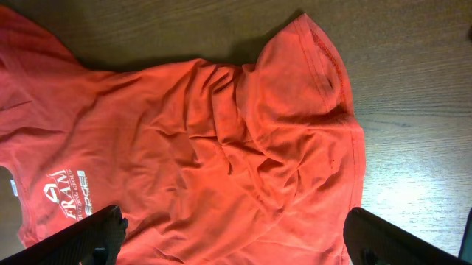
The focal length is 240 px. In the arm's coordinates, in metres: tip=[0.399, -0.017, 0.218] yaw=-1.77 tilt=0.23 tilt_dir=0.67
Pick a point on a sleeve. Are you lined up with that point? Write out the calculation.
Sleeve: at (317, 67)
Spot straight below the gripper: (264, 115)
Offset right in the image ≈ 0.057 m
Offset up in the image ≈ 0.055 m
Image right, in the arm's axes = (cos(yaw), sin(yaw)) = (cos(-1.77), sin(-1.77)) = (-0.198, -0.980)
Image up, in the arm's axes = (-sin(yaw), cos(yaw)) = (0.980, -0.198)
Move = offset right * image right + offset up * image up = 0.057 * (-0.198, -0.980) + 0.055 * (0.980, -0.198) = (0.043, -0.067) m
Goal = tip + move = (0.399, -0.017) + (0.043, -0.067) = (0.442, -0.084) m
Distance to move = sqrt(0.043^2 + (-0.067)^2) = 0.080 m
Lined up (within 0.02 m)? 0.080 >= 0.02, so no
